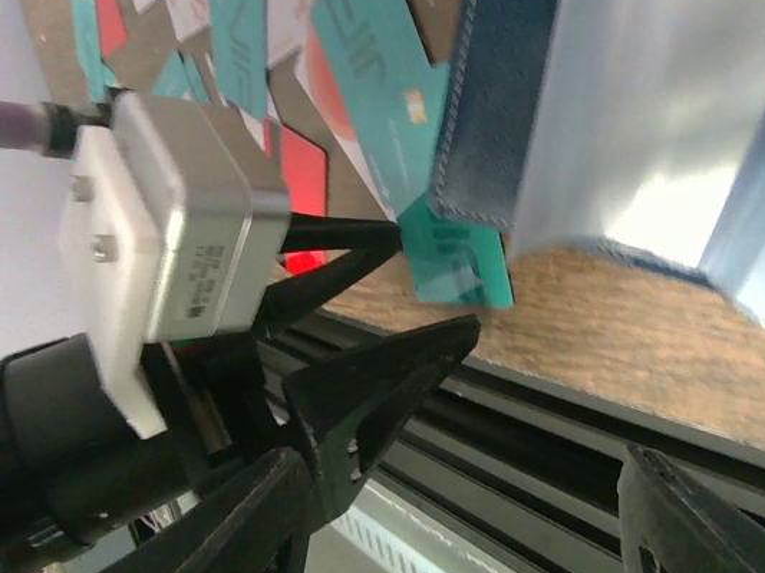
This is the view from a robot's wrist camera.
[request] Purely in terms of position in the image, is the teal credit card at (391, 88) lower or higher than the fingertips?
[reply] higher
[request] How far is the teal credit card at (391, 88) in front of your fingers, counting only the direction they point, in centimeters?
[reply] 14.6 cm
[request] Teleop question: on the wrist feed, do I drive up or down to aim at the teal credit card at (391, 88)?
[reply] up
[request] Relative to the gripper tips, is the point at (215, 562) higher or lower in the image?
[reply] lower
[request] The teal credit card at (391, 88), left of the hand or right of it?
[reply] left
